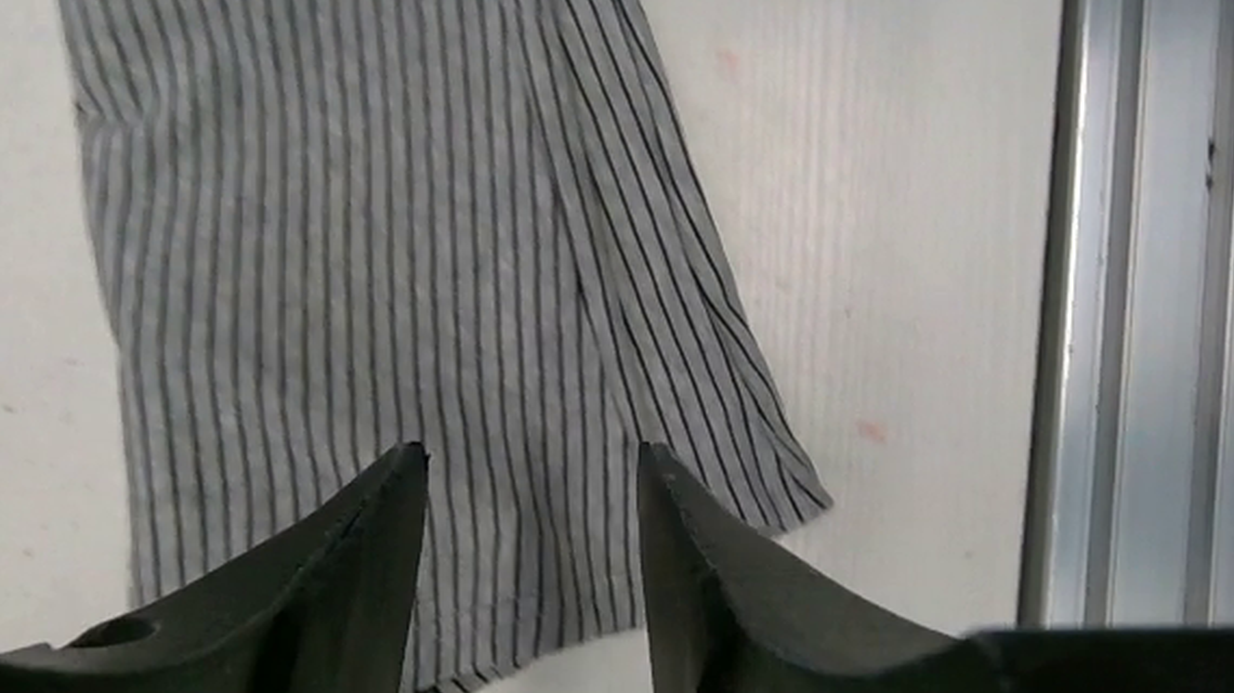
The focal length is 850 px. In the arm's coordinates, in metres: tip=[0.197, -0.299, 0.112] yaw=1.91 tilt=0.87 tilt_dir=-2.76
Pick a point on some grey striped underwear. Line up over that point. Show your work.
Grey striped underwear: pixel (397, 206)
Spot straight below the gripper: (565, 410)
Error right in the image ≈ -0.049 m
Error up in the image ≈ 0.060 m
Image right, in the arm's axes = (cos(yaw), sin(yaw)) = (cos(1.91), sin(1.91)) = (-0.333, 0.943)
Image up, in the arm's axes = (-sin(yaw), cos(yaw)) = (-0.943, -0.333)
Move = error right * image right + error up * image up = -0.049 * (-0.333, 0.943) + 0.060 * (-0.943, -0.333) = (-0.040, -0.066) m
Goal = tip + move = (0.197, -0.299) + (-0.040, -0.066) = (0.157, -0.365) m
Distance to move = sqrt((-0.040)^2 + (-0.066)^2) = 0.077 m
Lined up before the move (within 0.02 m)? 0.077 >= 0.02, so no
